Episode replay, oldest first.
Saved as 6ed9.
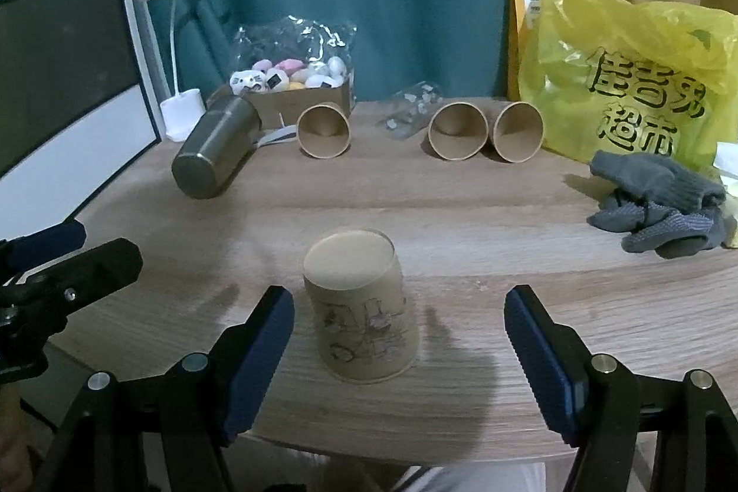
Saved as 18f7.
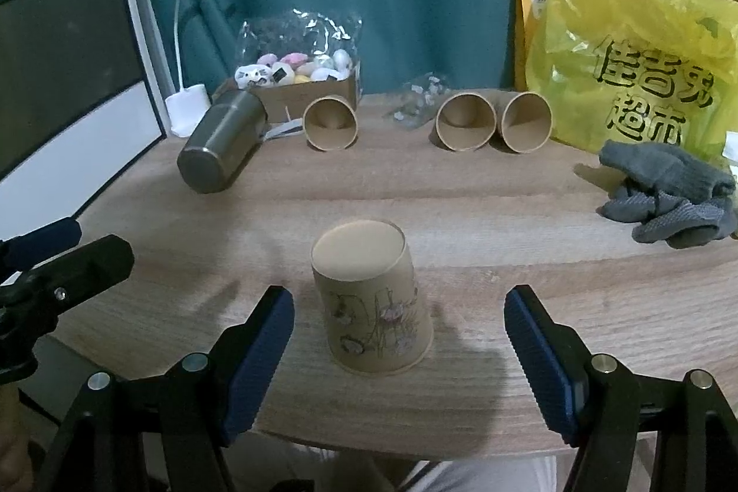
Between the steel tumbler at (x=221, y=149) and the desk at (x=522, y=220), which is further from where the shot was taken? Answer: Looks like the steel tumbler.
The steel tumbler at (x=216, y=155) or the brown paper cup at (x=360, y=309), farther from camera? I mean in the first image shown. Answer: Probably the steel tumbler.
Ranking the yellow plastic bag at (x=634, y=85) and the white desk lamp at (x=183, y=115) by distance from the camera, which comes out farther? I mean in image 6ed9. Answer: The white desk lamp is farther.
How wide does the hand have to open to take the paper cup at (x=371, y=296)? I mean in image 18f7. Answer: It's about 5.5 cm across.
